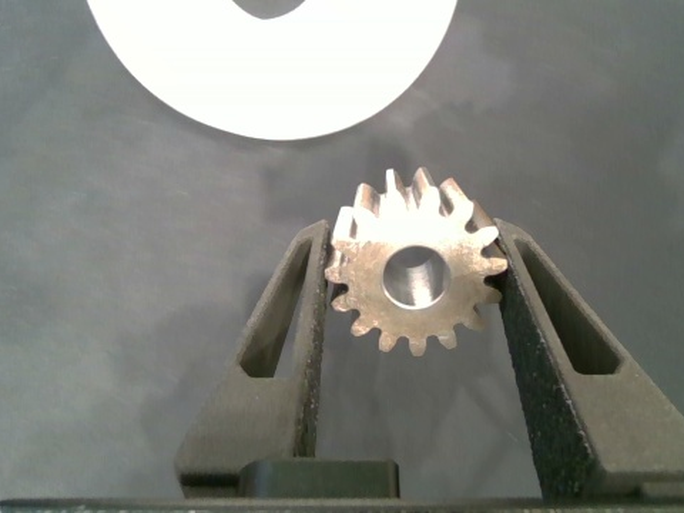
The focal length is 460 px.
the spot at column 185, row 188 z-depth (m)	0.202
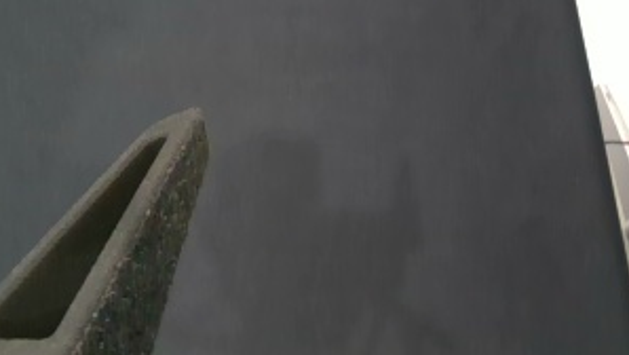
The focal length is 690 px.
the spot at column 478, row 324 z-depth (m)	0.420
